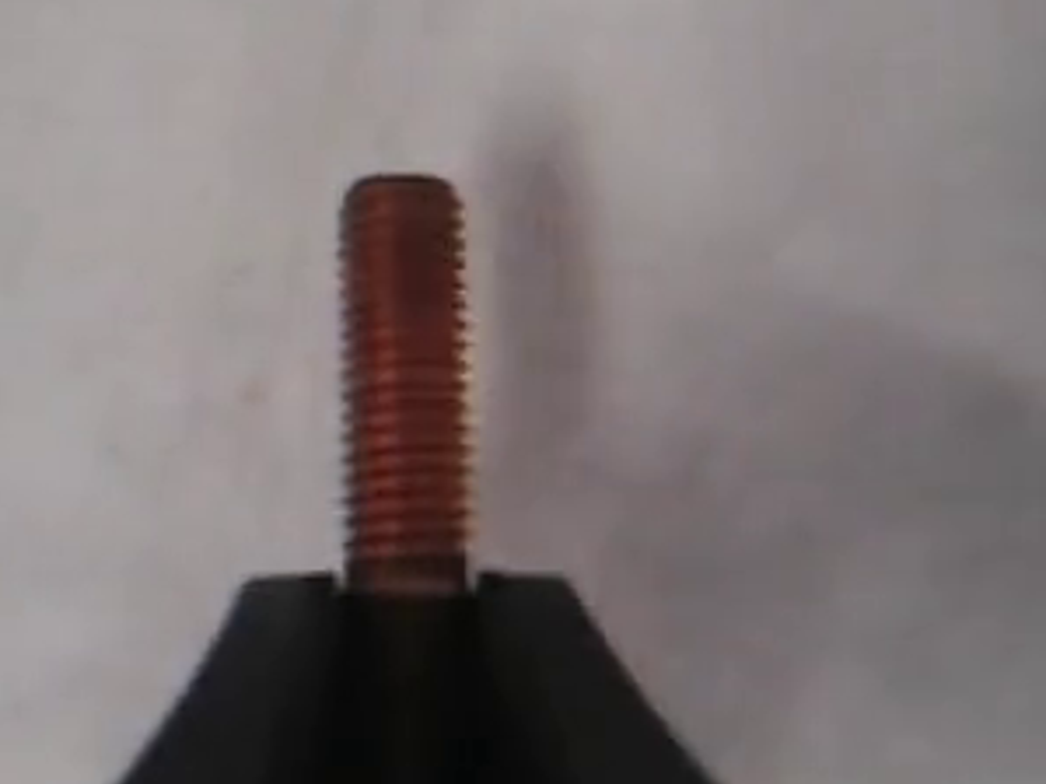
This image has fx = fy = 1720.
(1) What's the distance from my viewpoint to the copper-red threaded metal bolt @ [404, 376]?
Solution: 11.7 centimetres
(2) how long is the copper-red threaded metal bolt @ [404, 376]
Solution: 2.9 centimetres
